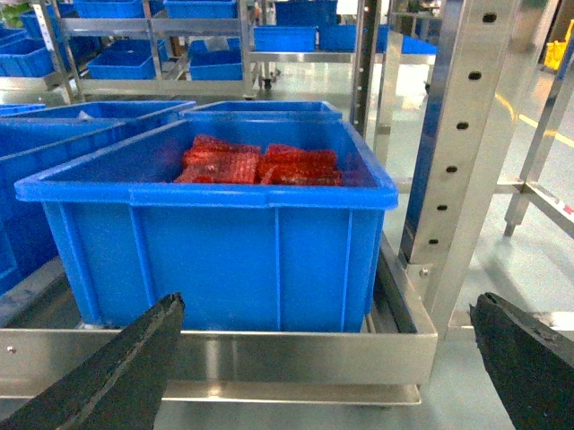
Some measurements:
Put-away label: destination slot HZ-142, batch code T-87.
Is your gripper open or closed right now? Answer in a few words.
Open, fingers wide apart
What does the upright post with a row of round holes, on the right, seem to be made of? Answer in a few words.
Bare, silvery metal
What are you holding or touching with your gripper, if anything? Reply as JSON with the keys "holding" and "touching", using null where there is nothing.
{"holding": null, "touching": null}
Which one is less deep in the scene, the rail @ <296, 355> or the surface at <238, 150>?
rail @ <296, 355>
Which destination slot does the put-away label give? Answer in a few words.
HZ-142
